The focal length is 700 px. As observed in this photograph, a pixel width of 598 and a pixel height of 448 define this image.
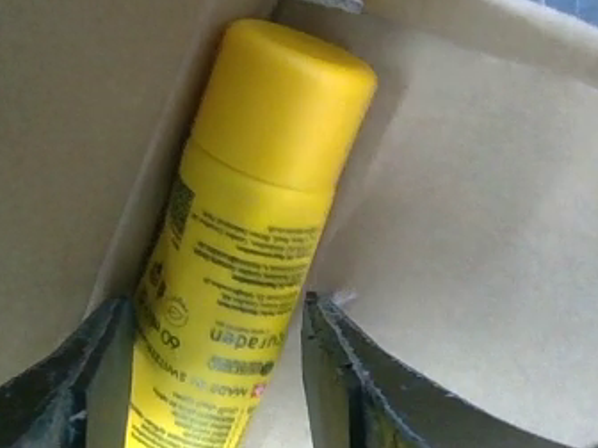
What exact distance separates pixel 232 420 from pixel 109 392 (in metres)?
0.053

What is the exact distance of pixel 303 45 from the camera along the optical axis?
4.93 inches

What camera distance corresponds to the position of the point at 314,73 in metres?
0.121

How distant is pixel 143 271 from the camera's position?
0.482 ft

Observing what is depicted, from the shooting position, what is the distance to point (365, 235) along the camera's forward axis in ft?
0.489

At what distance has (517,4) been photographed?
13.0cm

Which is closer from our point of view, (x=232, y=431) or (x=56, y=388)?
(x=56, y=388)

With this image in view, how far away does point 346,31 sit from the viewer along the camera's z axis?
0.139 m

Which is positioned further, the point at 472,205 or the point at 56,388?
the point at 472,205

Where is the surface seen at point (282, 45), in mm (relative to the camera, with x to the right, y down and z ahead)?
(-3, -31, 121)

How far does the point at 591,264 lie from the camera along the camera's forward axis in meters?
0.140

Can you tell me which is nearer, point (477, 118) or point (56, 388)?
point (56, 388)

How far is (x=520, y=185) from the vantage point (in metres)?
0.139

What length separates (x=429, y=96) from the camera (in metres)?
0.139

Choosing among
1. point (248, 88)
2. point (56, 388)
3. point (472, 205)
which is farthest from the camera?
point (472, 205)

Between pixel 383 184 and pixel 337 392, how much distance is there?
5.4 cm

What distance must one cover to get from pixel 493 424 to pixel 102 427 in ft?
0.168

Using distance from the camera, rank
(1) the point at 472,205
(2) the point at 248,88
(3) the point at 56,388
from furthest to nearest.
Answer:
(1) the point at 472,205 > (2) the point at 248,88 > (3) the point at 56,388

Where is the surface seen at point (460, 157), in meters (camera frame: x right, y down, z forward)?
(0.031, -0.013, 0.141)

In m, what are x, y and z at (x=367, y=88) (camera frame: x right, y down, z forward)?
(0.012, -0.025, 0.129)

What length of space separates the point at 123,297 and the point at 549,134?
9.1cm

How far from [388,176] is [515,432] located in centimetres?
7.2

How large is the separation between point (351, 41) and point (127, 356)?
7.5cm
